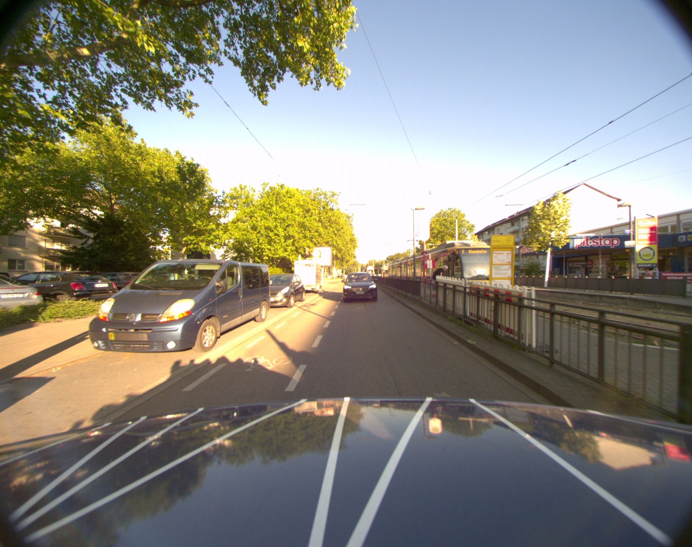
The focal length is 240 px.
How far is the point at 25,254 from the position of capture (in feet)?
93.7

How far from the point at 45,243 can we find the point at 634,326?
171 ft

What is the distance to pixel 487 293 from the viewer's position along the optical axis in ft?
17.4

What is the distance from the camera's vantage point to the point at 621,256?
37262 mm

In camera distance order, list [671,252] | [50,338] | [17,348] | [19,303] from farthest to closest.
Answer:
[671,252], [19,303], [50,338], [17,348]

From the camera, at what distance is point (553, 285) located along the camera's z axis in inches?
669

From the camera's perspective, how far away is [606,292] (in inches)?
527

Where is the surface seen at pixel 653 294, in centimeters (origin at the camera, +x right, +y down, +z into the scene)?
(1414, 83, 1121)

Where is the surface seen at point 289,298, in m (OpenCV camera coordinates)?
(-2.62, 0.98, 10.90)

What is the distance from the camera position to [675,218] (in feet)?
96.4

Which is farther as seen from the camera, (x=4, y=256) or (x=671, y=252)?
(x=671, y=252)

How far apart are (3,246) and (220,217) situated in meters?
31.8

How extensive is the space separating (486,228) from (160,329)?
291 feet

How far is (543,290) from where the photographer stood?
1608cm

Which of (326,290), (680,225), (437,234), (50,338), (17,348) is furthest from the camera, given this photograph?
(437,234)

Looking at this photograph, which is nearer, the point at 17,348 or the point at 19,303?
the point at 17,348

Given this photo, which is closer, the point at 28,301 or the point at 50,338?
the point at 50,338

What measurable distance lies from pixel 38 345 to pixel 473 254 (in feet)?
54.2

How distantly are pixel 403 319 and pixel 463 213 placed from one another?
57179mm

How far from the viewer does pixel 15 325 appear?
20.4ft

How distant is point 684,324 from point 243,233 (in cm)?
3111

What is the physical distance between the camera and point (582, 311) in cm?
972

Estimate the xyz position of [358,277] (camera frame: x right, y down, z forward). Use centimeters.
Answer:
(65, 5, 1479)
